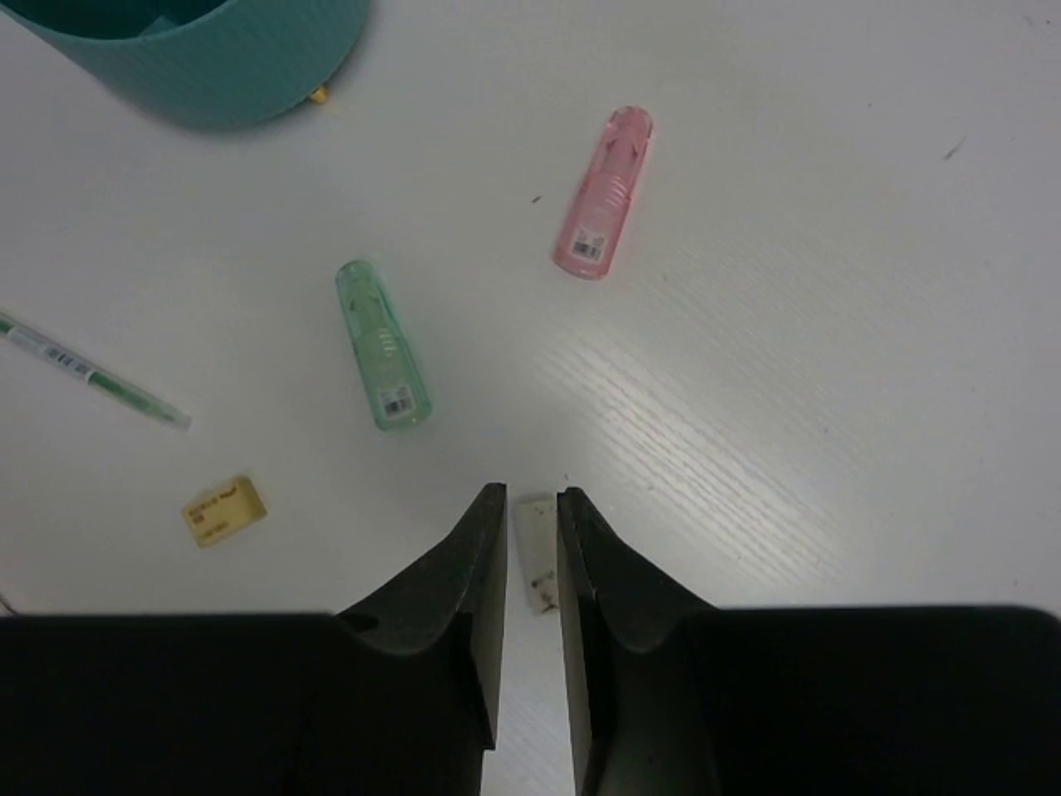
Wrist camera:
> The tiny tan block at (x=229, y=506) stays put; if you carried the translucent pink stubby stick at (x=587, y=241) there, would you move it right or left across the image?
left
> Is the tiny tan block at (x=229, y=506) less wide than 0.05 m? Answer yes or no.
yes
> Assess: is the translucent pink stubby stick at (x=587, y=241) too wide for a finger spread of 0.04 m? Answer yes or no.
no
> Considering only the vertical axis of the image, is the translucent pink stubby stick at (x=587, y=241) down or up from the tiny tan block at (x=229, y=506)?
up
